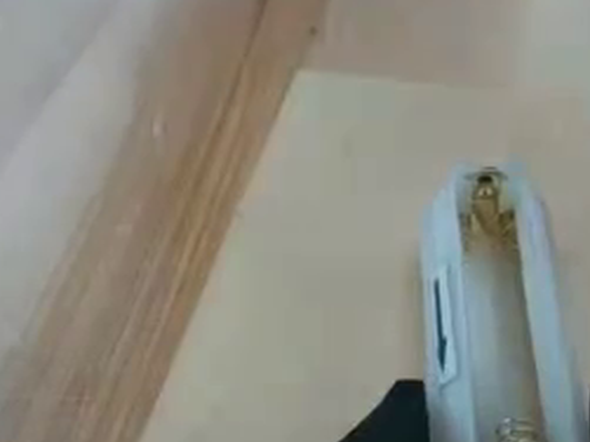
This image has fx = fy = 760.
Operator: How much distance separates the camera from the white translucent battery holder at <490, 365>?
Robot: 4.0 inches
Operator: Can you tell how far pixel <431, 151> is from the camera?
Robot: 5.7 inches
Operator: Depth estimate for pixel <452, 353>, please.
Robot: 4.0 inches
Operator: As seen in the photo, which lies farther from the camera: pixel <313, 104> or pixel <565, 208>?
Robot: Pixel <313, 104>
